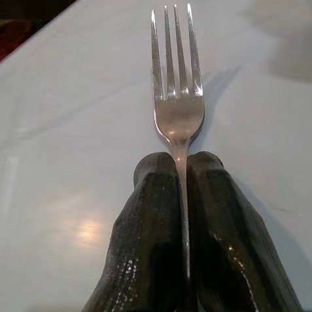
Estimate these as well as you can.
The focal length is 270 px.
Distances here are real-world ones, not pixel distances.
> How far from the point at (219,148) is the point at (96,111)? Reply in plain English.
Straight line: 7.7 cm.
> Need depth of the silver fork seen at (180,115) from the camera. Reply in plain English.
Looks like 12.9 cm.
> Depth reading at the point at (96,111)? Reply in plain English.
Close to 15.3 cm.
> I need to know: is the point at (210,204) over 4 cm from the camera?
yes
